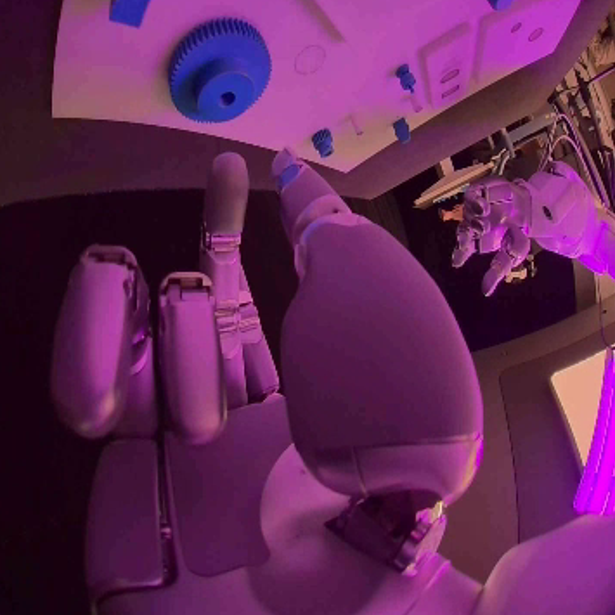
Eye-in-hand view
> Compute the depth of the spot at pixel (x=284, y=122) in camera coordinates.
Approximately 17.7 centimeters
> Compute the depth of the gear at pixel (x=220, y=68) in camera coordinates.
Approximately 8.2 centimeters
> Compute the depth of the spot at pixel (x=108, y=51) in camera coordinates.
Approximately 5.4 centimeters
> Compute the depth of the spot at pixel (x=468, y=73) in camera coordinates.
Approximately 17.1 centimeters
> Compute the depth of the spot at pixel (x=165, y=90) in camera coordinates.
Approximately 9.5 centimeters
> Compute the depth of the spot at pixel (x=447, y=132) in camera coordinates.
Approximately 36.4 centimeters
